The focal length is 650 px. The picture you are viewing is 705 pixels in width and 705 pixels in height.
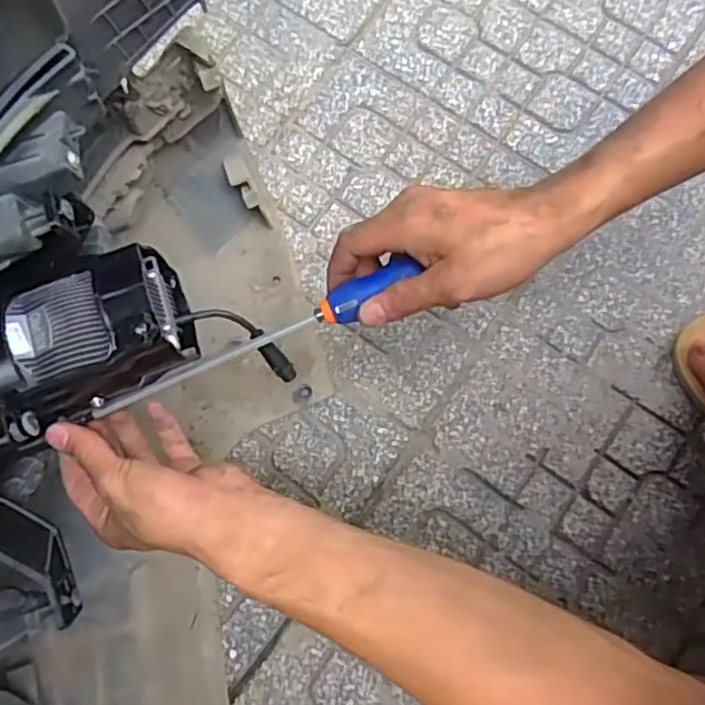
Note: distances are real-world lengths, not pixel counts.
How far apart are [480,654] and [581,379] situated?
36.9 centimetres

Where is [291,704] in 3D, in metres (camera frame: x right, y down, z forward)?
(-0.055, 0.314, 0.583)

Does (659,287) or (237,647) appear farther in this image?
(659,287)

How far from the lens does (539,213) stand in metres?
0.398

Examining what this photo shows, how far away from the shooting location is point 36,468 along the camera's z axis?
47.3 centimetres

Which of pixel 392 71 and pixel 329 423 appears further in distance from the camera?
pixel 392 71

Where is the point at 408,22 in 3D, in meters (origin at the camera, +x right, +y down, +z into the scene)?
(0.061, -0.362, 0.718)

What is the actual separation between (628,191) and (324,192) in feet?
1.176

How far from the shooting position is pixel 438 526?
612mm

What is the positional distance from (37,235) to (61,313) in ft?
0.177

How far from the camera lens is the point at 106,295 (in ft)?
1.317

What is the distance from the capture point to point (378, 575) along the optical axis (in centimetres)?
36.2

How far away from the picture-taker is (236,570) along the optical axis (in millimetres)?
376

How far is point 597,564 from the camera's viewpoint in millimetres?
603

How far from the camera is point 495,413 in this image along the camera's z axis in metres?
0.633

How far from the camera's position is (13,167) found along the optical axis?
0.364 m

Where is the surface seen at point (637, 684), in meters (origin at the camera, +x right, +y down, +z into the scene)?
(0.137, 0.159, 0.314)

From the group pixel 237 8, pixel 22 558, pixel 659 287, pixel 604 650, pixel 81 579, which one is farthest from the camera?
pixel 237 8

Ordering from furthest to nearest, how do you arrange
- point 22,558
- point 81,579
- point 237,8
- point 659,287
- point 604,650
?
point 237,8 > point 659,287 > point 81,579 > point 22,558 > point 604,650

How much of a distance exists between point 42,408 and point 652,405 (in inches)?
20.96

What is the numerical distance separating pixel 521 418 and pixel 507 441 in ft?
0.088

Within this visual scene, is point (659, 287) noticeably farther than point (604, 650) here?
Yes

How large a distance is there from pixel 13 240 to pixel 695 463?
59.6cm
